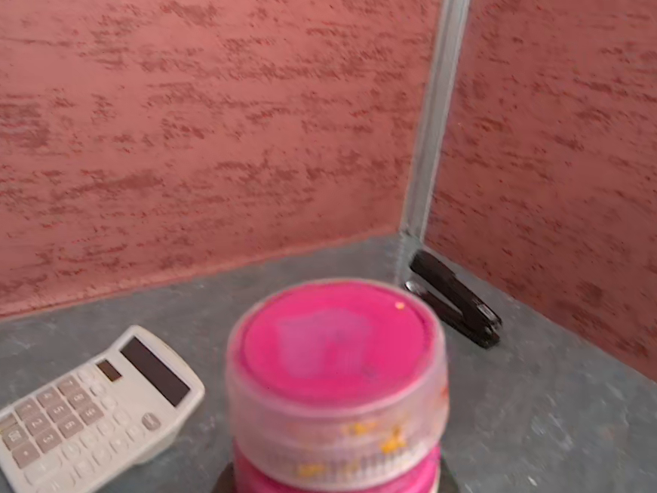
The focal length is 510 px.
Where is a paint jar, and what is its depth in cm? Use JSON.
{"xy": [334, 352], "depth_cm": 7.2}
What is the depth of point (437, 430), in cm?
6.9
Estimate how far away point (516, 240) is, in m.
0.828
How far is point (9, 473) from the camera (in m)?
0.377
